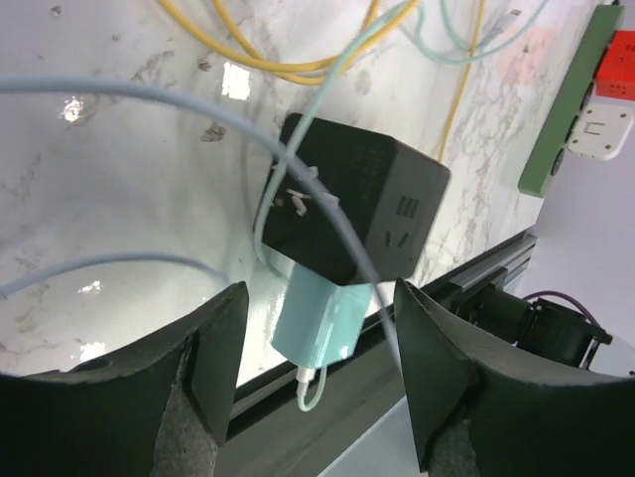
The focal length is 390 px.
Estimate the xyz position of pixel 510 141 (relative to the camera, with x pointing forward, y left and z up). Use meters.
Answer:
(0.419, -0.203, 0.107)

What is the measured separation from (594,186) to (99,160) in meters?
0.796

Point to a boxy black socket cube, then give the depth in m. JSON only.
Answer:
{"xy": [347, 213], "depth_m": 0.151}

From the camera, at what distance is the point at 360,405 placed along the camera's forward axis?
0.357m

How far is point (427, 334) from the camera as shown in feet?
0.320

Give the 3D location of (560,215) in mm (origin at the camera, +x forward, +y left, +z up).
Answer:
(731, -450, 47)

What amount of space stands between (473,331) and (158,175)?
4.48 inches

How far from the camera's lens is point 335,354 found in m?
0.178

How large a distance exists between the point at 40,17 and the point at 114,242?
0.068 meters

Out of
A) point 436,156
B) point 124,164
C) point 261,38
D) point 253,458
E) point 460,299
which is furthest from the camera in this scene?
point 460,299

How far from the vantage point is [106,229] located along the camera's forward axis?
13.1 cm

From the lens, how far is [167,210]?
14.5cm

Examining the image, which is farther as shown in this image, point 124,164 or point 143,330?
point 143,330

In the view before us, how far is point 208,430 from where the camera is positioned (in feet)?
0.315

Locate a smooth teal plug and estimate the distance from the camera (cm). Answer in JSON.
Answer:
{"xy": [317, 322], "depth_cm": 16.9}

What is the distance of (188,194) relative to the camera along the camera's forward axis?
0.490ft

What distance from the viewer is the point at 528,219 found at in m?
0.639

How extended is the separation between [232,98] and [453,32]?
0.177 m

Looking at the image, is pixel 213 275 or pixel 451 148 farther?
pixel 451 148
